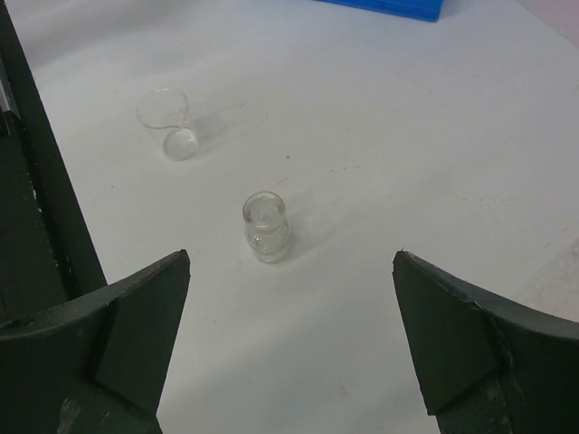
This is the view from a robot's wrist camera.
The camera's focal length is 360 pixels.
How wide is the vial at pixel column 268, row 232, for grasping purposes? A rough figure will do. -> 4 centimetres
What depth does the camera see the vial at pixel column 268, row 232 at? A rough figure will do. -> 32 centimetres
